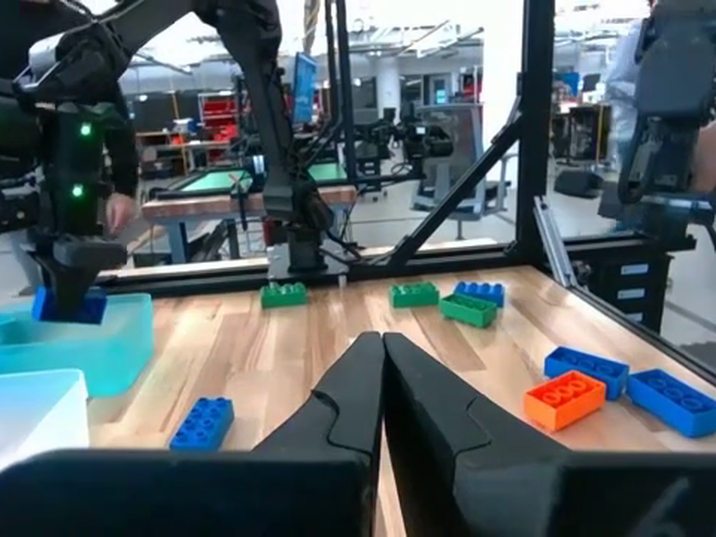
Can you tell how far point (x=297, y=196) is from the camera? Point (x=297, y=196) sits about 688 mm away.
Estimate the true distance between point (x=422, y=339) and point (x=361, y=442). Just about 497 mm.
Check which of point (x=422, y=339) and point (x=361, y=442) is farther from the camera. The farther one is point (x=422, y=339).
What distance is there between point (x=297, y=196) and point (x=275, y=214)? My estimate is 42 mm.
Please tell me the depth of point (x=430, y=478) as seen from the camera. Maybe 71 mm.
